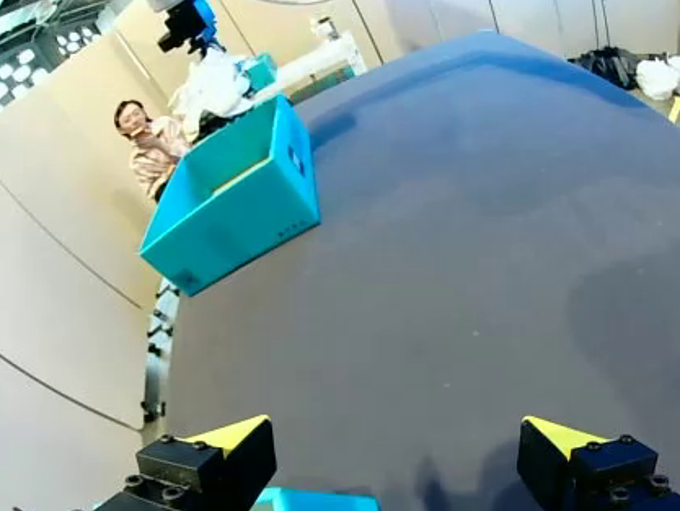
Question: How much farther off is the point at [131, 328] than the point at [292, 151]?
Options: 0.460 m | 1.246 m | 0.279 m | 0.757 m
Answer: 1.246 m

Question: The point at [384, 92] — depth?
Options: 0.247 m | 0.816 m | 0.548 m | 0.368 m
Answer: 0.816 m

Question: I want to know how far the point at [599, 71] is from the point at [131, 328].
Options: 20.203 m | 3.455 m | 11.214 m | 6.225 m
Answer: 3.455 m

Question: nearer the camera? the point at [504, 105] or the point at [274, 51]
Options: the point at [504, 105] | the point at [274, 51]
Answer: the point at [504, 105]

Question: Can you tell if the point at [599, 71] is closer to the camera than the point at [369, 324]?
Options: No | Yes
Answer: No

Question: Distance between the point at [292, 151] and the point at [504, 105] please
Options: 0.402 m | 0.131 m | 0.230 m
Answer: 0.402 m

